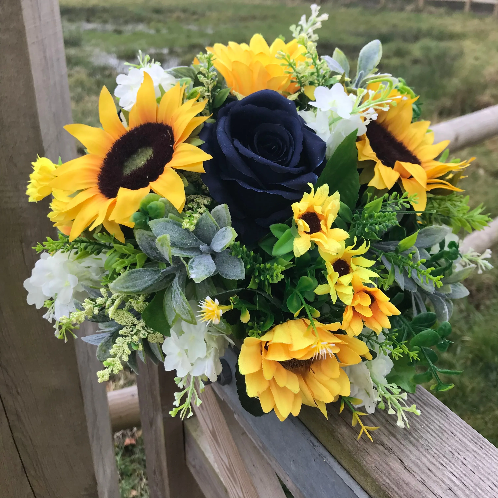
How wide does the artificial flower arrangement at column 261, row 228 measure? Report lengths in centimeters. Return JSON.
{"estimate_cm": 30.0}

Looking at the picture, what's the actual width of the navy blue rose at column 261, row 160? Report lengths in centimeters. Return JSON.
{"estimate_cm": 7.7}

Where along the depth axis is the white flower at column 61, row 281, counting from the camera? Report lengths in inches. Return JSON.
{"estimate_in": 14.0}

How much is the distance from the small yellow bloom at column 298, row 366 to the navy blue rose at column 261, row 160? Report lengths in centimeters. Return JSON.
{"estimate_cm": 12.9}

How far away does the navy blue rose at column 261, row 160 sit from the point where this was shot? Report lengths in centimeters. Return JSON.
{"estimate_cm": 31.4}

